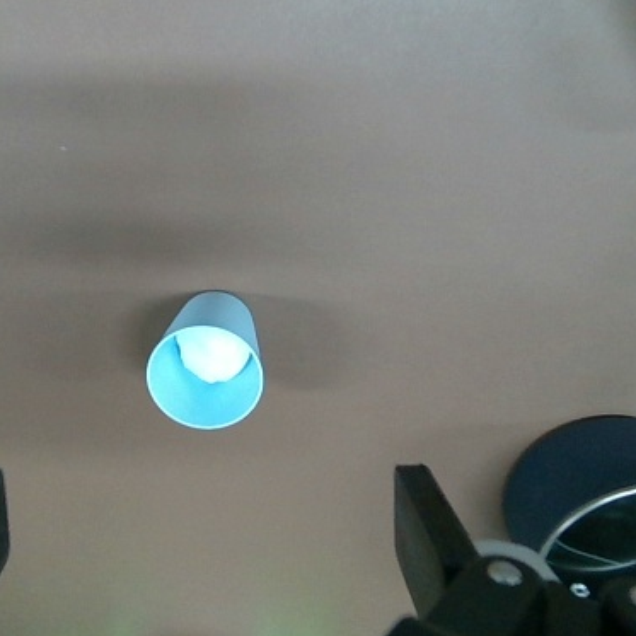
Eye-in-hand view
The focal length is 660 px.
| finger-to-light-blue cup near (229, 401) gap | 30 centimetres |
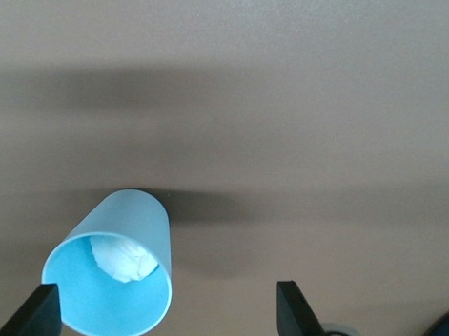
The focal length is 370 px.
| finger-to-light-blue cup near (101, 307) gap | 11 centimetres |
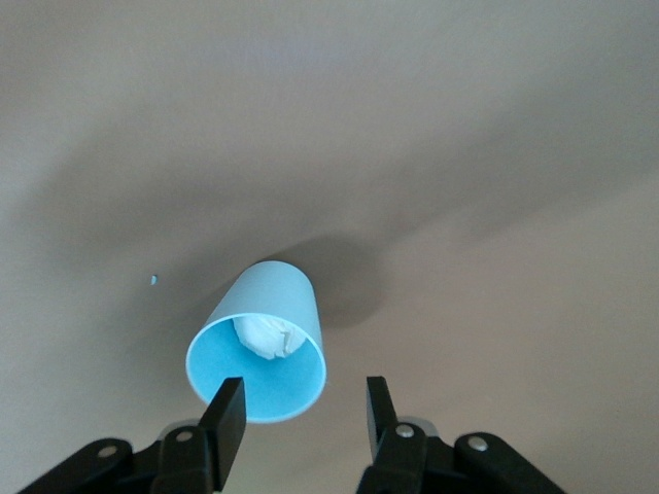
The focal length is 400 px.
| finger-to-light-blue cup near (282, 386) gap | 8 centimetres |
